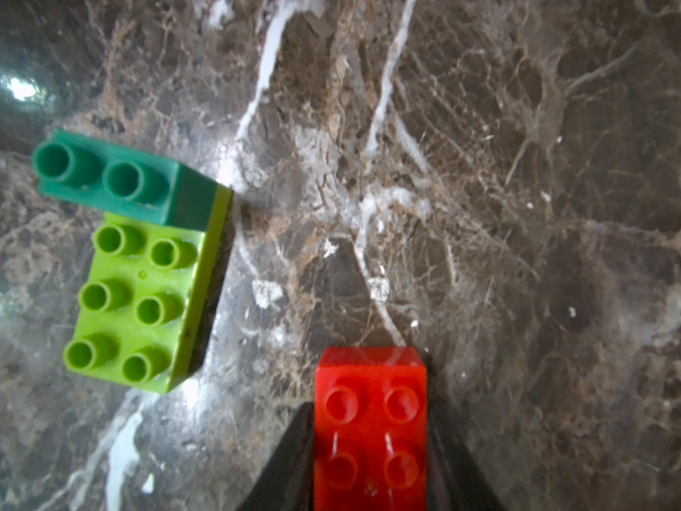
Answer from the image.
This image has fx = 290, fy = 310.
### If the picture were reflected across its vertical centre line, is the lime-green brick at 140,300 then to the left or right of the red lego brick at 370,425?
right

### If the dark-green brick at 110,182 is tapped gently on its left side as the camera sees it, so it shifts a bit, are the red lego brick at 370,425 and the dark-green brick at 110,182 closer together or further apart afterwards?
closer together

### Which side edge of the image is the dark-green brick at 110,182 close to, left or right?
left

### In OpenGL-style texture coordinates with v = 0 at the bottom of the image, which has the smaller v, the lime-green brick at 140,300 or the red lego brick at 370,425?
the red lego brick

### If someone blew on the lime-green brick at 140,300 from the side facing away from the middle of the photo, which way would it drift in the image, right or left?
right

